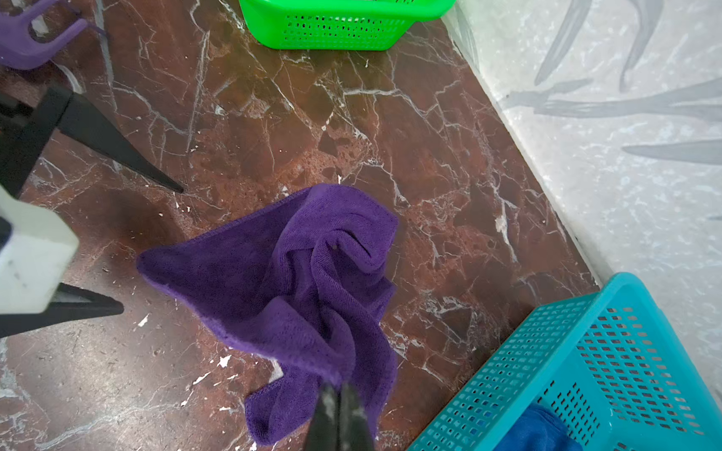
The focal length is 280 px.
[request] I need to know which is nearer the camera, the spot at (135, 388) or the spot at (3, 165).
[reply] It looks like the spot at (3, 165) is nearer.
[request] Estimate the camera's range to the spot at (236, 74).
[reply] The spot at (236, 74) sits about 32.2cm away.
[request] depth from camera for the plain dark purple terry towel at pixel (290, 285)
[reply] The camera is 25.6cm from the plain dark purple terry towel at pixel (290, 285).
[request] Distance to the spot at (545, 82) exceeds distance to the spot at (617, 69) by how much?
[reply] The spot at (545, 82) is 5.9cm farther back.
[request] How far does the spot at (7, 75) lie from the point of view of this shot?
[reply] I'd estimate 24.1cm.
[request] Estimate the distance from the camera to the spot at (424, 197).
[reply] It's 38.7cm away.
